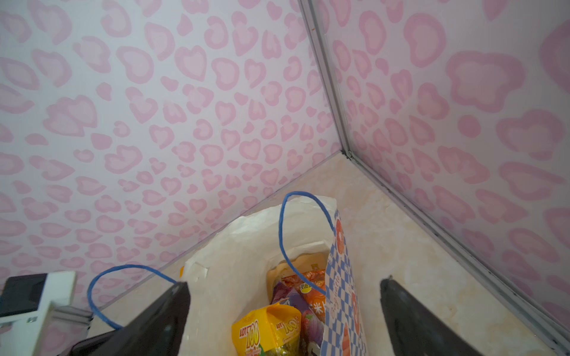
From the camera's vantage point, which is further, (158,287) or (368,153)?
(158,287)

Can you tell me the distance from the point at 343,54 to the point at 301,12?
0.471 feet

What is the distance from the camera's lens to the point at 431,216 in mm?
515

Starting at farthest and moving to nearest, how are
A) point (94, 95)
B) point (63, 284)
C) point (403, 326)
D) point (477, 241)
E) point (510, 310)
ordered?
point (94, 95) → point (477, 241) → point (510, 310) → point (63, 284) → point (403, 326)

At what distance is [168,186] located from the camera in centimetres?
62.9

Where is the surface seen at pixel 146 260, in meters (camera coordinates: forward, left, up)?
(0.755, 0.517, -0.289)

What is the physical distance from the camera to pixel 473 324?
34.0 cm

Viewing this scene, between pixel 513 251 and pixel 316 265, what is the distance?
1.167 feet

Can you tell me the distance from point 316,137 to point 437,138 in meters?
0.38

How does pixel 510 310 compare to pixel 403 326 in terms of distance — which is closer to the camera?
pixel 403 326

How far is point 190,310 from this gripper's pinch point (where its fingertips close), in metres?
0.29

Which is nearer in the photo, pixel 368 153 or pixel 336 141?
pixel 368 153

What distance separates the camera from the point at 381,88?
431mm

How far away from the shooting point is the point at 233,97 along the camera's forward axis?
21.68 inches

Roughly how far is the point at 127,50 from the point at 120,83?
0.231 ft

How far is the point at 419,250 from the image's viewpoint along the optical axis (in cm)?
43.8

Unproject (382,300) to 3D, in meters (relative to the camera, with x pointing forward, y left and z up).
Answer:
(0.093, -0.046, -0.053)

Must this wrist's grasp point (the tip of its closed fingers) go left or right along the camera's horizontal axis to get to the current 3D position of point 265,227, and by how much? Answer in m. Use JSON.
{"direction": "left", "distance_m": 0.033}

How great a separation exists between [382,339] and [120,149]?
0.74 m

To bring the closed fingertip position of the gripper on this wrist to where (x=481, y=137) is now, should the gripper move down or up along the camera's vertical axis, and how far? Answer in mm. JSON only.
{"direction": "up", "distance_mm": 107}

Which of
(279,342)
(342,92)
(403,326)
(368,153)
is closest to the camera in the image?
(403,326)

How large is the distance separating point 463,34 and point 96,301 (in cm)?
125.9

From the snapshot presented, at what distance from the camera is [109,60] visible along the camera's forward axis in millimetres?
438

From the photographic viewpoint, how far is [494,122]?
0.27 metres

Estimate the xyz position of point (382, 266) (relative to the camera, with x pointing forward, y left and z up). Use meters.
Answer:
(0.450, -0.224, -0.186)

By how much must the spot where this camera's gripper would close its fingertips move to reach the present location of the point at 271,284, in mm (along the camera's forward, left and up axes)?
(350, 25, -170)

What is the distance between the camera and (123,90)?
0.47m
